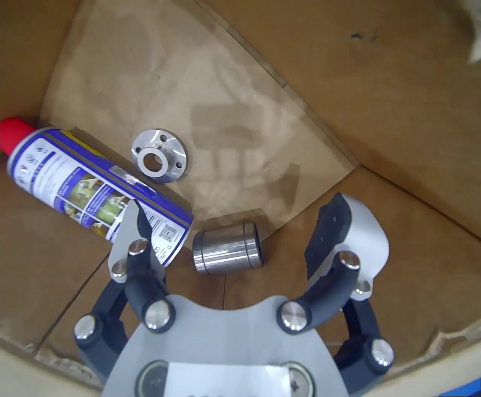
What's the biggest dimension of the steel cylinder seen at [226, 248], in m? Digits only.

0.072

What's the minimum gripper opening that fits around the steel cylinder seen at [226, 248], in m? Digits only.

0.049

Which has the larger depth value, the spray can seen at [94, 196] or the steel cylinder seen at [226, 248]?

steel cylinder

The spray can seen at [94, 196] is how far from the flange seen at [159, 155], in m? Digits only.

0.063

